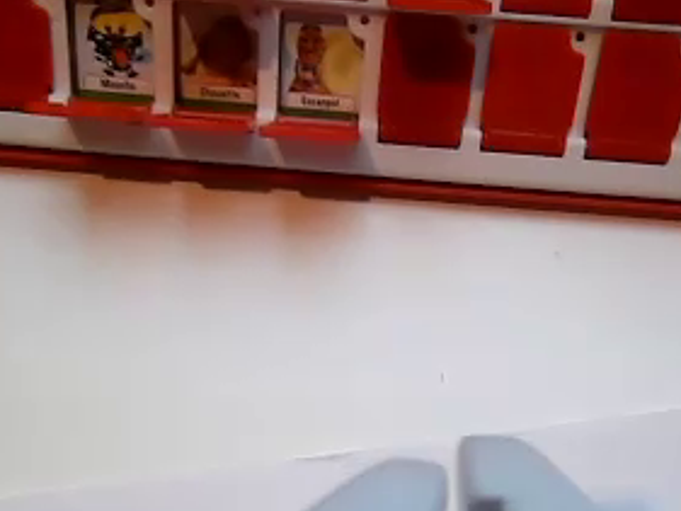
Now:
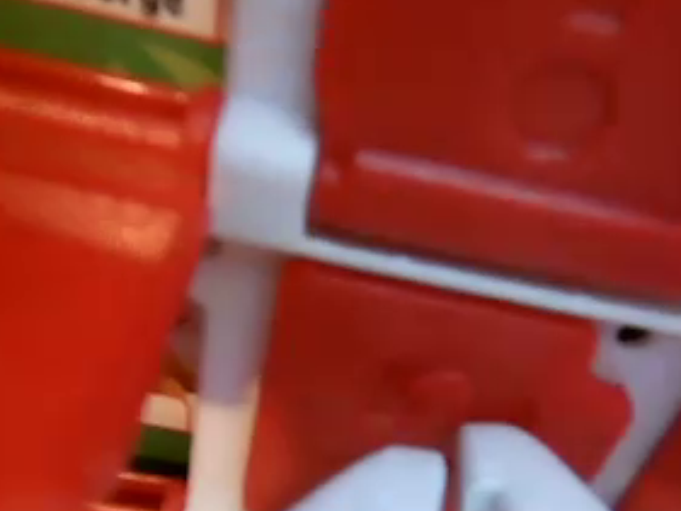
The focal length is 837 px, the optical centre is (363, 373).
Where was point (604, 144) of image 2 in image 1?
out of view
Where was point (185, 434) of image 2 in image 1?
[252, 100]
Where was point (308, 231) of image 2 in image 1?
out of view
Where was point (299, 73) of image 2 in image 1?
out of view
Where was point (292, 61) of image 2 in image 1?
out of view
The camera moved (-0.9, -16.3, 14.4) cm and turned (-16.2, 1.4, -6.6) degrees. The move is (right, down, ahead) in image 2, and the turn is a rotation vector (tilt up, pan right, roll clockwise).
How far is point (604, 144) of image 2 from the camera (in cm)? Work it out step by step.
Match in image 1: out of view, so can't triangulate
Depth by eye ≈ 4.7 cm
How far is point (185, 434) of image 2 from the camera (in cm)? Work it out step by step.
Match in image 1: (252, 100)
Lens distortion: small
Corrected for the turn = (252, 100) rotated by (16.2, -1.4, 6.6) degrees = (265, -213)
Shift in y = -213 − 434 = -647 px
Pixels from centre = -213 − 373 = -586 px
Depth = (focal length × move down − pixels from centre × move ahead) / shift = (837 × (-16.3) − (-586) × 14.4) / (-647) = (-13643.1 − (-8438.4)) / (-647) = -5204.7 / (-647) = 8.0 cm
